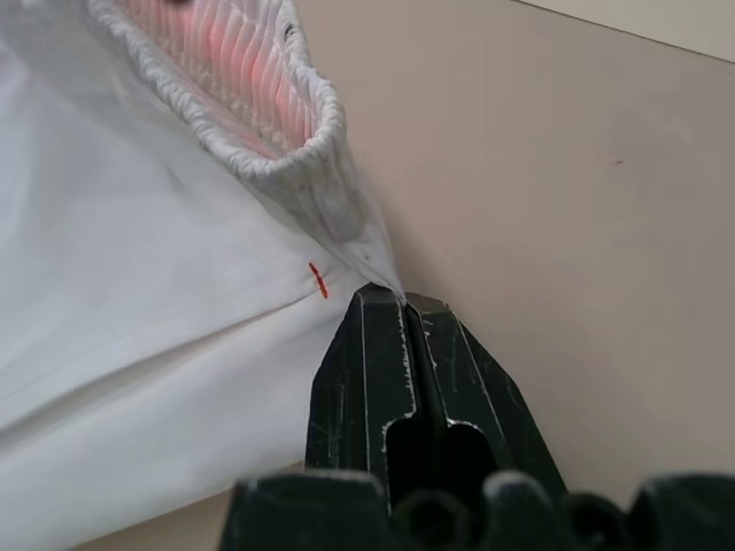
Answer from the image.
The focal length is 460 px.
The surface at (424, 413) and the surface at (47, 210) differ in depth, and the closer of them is the surface at (424, 413).
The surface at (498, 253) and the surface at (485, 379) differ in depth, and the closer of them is the surface at (485, 379).
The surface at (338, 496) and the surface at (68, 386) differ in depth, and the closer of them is the surface at (338, 496).
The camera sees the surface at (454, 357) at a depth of 0.067 m.
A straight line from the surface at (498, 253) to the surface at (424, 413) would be 0.093 m long.
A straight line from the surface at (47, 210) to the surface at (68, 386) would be 0.071 m long.
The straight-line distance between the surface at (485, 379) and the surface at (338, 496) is 0.027 m.
